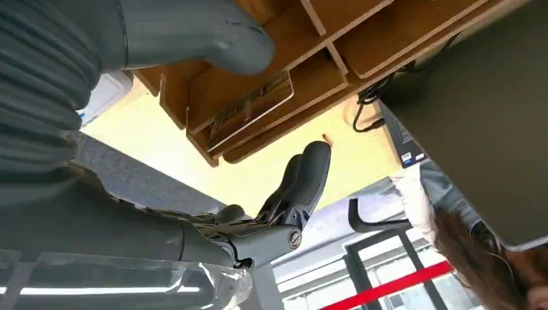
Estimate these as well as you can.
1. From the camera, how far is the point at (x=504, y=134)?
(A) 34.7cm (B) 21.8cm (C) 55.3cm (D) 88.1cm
(B)
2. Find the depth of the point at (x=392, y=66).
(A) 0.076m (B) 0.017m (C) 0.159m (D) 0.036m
(C)
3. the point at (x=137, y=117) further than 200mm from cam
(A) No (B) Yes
(B)
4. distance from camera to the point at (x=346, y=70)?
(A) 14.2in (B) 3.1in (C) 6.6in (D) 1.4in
(C)
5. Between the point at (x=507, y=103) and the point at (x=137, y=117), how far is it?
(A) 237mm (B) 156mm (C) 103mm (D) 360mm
(D)
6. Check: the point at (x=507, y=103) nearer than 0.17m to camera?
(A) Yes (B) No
(B)
